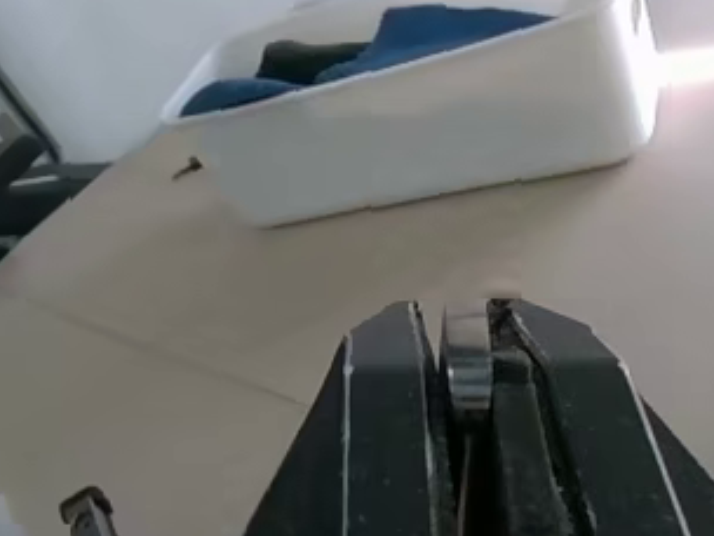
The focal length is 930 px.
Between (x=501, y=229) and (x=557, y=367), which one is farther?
(x=501, y=229)

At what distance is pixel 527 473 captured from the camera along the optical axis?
6.7 centimetres

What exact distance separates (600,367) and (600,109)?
14.28 inches

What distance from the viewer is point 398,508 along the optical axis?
0.062 m

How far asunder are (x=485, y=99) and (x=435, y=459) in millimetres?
382

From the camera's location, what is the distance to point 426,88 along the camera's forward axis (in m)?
0.440

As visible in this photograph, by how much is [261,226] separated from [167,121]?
0.083m

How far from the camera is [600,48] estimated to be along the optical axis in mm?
396

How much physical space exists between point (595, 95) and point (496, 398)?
364 millimetres

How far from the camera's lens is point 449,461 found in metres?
0.075

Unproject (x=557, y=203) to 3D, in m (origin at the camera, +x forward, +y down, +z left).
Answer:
(0.439, -0.030, -0.095)

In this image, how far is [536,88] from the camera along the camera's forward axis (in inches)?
16.57

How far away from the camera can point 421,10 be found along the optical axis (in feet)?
1.578

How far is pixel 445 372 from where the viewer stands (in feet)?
0.255

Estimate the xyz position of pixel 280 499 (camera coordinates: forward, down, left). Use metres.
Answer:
(0.066, 0.016, 0.005)

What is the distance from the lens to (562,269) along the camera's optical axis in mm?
404

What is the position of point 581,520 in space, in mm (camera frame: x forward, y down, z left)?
(63, 17, -15)

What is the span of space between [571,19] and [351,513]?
36.2cm
